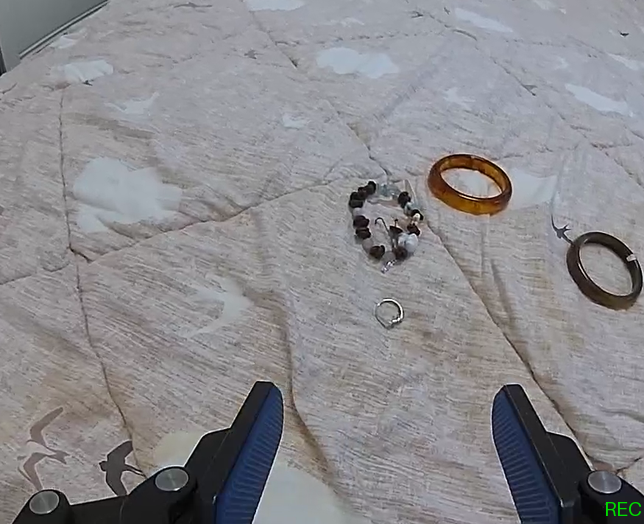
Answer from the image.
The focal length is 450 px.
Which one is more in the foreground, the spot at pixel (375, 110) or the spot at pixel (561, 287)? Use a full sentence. From the camera's viewpoint, the closer of the spot at pixel (375, 110) and the spot at pixel (561, 287) is the spot at pixel (561, 287).
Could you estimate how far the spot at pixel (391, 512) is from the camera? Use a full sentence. Relative to the camera, the spot at pixel (391, 512) sits at a depth of 0.220 m.
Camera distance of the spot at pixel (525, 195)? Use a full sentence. The spot at pixel (525, 195) has a depth from the camera of 0.382 m.
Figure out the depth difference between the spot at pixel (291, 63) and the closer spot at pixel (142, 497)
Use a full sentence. Relative to the spot at pixel (142, 497), the spot at pixel (291, 63) is further back by 0.449 m.
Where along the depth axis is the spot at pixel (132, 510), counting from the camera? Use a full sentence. In this image, the depth of the spot at pixel (132, 510) is roughly 0.067 m.
